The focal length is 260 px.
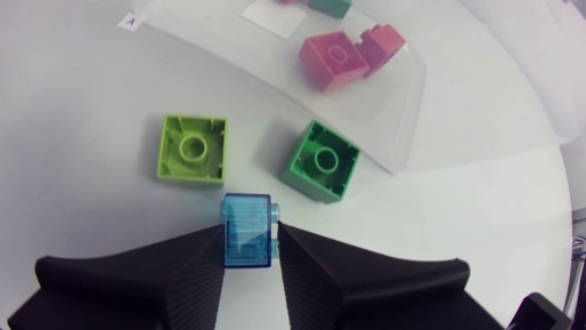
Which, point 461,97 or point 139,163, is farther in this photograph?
point 461,97

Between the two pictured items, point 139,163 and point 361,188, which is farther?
point 361,188

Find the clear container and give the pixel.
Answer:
[404,95]

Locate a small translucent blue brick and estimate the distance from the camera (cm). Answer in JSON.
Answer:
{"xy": [249, 223], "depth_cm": 10.4}

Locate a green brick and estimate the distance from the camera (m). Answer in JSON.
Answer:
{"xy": [320, 161], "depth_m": 0.139}

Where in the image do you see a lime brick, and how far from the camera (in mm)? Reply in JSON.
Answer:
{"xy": [192, 149], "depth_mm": 119}

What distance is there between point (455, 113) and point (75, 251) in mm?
313

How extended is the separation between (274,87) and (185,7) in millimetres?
96

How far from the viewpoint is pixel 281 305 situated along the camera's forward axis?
0.414ft

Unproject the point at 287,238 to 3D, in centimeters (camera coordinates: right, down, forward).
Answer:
(-0.1, 2.5, 8.8)

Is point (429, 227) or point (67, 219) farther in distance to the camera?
point (429, 227)

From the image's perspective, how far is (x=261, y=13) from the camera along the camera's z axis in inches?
6.82

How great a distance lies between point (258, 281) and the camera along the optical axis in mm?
126

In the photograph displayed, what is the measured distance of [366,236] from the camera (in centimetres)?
15.1

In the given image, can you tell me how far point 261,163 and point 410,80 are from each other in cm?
15.3

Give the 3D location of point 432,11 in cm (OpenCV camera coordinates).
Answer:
(19.5, -19.9, 26.6)

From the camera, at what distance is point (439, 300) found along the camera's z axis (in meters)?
0.043

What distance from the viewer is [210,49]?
15.2 centimetres

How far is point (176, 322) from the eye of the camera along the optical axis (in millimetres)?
42

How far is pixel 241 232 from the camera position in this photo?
0.103m

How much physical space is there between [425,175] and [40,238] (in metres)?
0.262
